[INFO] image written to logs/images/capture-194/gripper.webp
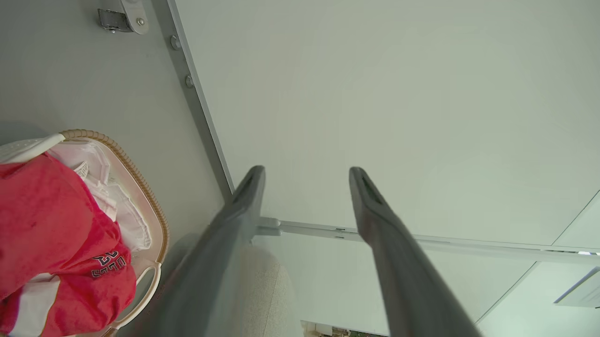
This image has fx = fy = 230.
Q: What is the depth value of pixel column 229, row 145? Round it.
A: Depth: 73cm.
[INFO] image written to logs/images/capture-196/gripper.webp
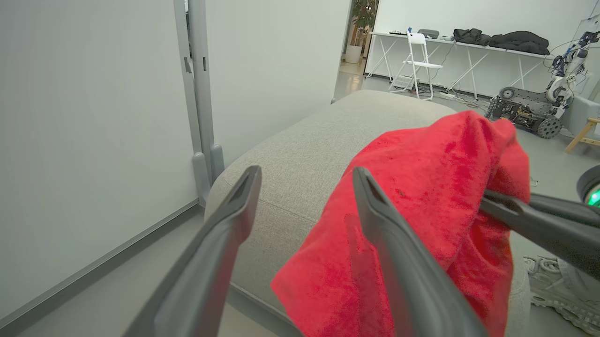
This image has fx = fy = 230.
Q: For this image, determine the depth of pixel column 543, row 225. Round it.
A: 11cm.
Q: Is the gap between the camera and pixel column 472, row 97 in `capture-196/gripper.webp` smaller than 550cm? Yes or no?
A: Yes.
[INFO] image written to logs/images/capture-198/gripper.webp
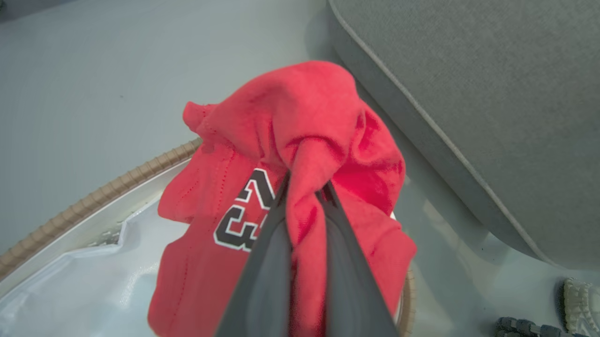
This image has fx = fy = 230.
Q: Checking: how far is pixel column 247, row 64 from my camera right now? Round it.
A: The camera is 38cm from pixel column 247, row 64.
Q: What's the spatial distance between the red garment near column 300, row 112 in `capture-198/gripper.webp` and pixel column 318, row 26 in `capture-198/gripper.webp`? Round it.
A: My estimate is 45cm.
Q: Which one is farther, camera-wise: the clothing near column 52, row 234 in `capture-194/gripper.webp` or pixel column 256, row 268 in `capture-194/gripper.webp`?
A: Pixel column 256, row 268 in `capture-194/gripper.webp` is deeper.
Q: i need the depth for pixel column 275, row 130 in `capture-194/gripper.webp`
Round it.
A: I'd say 67cm.
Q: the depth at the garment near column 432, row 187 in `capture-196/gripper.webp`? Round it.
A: I'd say 12cm.
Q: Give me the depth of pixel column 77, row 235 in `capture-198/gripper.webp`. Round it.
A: It's roughly 15cm from the lens.
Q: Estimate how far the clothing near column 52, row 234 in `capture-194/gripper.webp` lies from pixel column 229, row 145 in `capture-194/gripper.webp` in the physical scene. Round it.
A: They're about 52cm apart.
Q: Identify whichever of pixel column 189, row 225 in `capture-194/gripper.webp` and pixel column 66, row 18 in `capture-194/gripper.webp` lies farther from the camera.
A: Pixel column 189, row 225 in `capture-194/gripper.webp`.
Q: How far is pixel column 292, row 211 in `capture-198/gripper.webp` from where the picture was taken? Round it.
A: It's 7cm away.
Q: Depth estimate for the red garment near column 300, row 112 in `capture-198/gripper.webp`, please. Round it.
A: It's roughly 8cm from the lens.
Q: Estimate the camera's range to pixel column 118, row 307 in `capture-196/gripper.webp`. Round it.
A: 49cm or so.
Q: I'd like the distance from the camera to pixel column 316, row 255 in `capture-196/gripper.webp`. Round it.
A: The depth is 11cm.
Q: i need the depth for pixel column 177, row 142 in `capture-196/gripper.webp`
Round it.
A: About 61cm.
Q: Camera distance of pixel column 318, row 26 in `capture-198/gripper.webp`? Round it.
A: 45cm.
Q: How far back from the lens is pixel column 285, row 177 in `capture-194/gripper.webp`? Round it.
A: Maybe 78cm.
